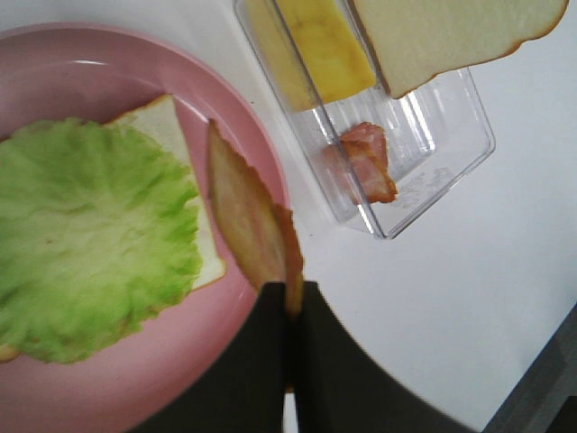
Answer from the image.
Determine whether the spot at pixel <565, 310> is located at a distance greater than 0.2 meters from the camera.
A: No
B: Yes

B: Yes

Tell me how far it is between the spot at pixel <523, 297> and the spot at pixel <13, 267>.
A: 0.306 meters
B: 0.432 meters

B: 0.432 meters

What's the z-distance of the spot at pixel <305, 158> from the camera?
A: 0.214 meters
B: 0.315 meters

B: 0.315 meters

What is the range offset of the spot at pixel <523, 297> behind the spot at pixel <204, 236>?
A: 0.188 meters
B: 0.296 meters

A: 0.188 meters

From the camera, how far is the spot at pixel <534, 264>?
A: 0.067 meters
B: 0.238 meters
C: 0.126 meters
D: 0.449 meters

D: 0.449 meters

